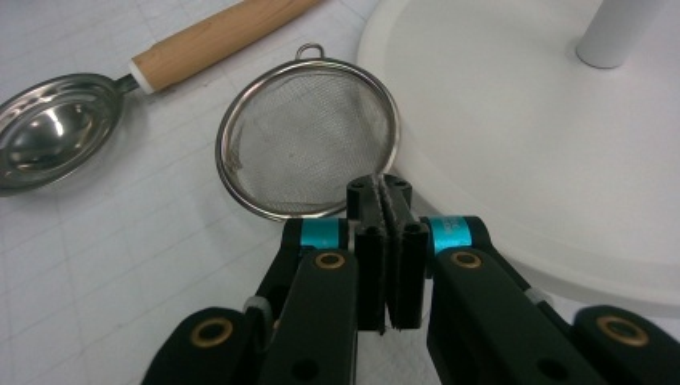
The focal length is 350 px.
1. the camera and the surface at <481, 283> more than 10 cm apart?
No
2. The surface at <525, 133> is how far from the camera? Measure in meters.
Around 0.13 m.
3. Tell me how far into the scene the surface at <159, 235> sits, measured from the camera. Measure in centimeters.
14 cm or so.
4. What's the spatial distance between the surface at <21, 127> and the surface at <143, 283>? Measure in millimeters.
Best guess: 107 mm.
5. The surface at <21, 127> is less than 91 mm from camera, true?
No
